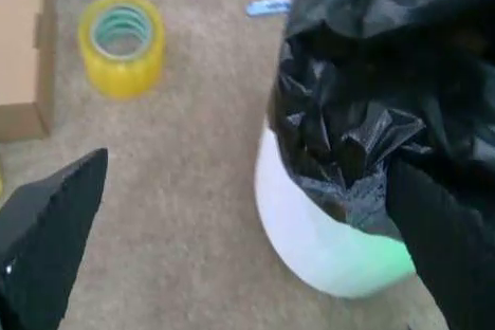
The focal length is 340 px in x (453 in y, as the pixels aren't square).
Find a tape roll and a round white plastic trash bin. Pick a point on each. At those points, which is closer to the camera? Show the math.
Tape roll: pixel (122, 32), depth: about 50.2 cm
Round white plastic trash bin: pixel (343, 260), depth: about 33.9 cm
Comparison: 33.9 < 50.2
Closer to the camera: round white plastic trash bin
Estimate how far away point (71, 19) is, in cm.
51.0
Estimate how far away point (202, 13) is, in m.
0.575
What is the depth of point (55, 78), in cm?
48.3
